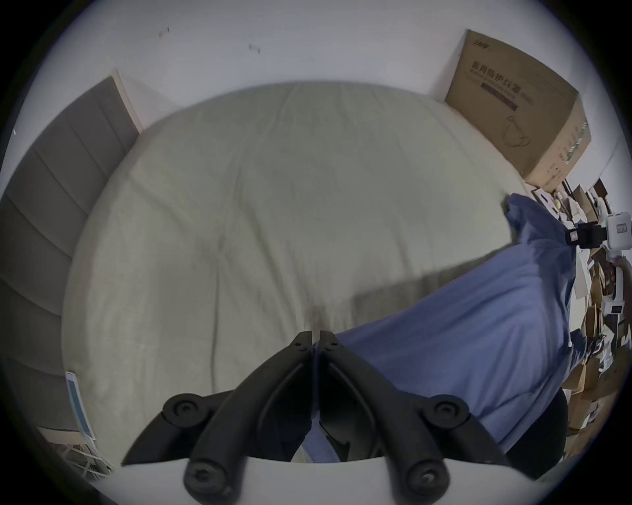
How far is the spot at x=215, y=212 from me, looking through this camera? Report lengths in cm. ~23.1 cm
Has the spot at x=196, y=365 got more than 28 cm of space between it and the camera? no
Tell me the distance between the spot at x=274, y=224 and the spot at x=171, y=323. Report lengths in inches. ~7.0 in
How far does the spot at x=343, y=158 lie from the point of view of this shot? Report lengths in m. ~0.281 m
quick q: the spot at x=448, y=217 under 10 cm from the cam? no
